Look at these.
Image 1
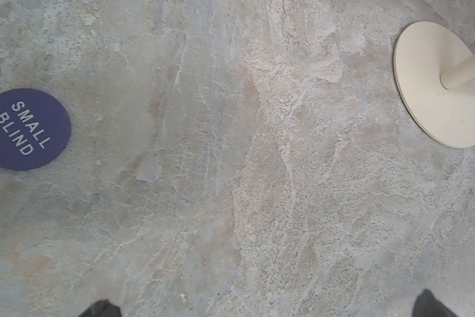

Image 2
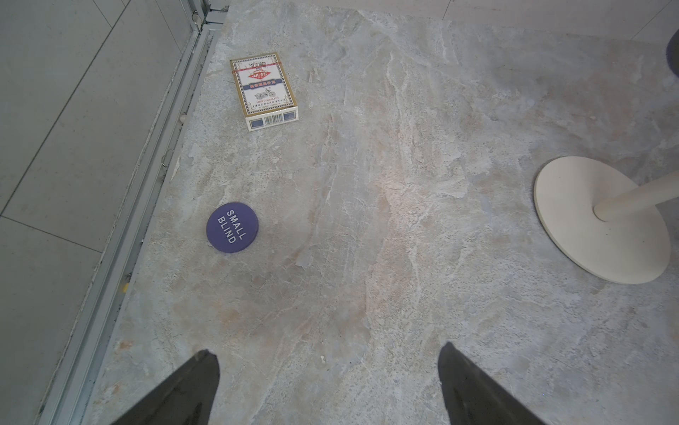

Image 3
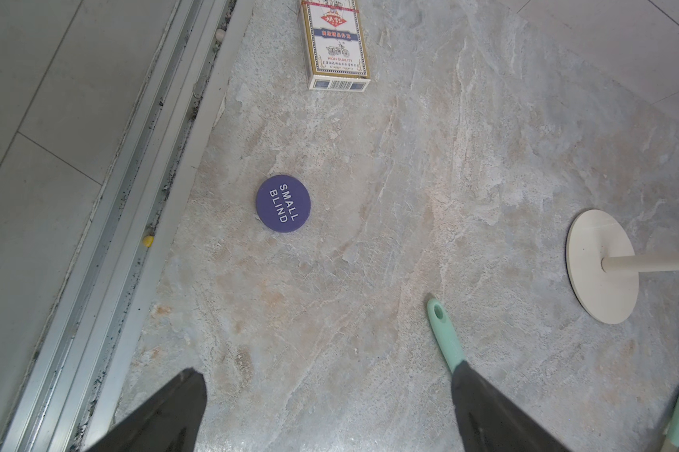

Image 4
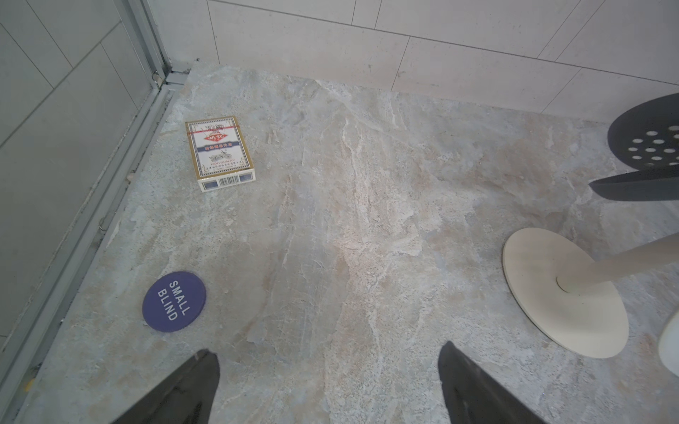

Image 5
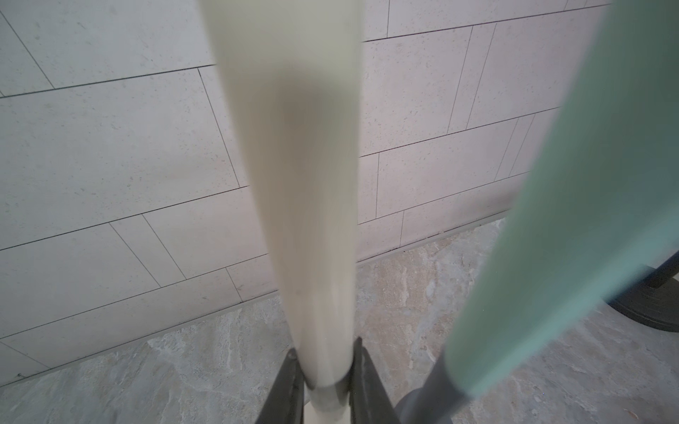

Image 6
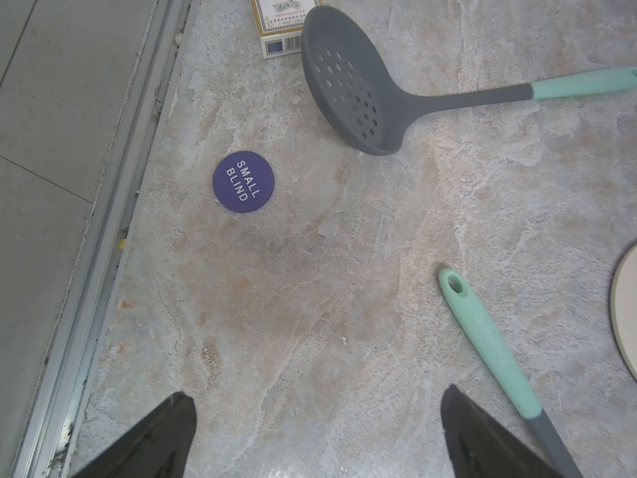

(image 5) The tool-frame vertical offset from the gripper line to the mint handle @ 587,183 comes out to 0.077 meters up.
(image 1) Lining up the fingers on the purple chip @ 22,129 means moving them 0.147 meters to the left and 0.003 meters up.
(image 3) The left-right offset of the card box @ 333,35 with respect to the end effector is 0.004 meters to the right.
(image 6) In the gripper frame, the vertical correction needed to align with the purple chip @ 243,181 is 0.039 meters up.
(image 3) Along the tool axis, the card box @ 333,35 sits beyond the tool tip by 0.241 meters.
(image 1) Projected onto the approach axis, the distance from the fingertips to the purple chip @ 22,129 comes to 0.106 meters.
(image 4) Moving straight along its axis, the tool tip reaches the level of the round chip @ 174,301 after 0.086 meters.
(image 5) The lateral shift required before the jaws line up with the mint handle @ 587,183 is 0.038 meters to the right.
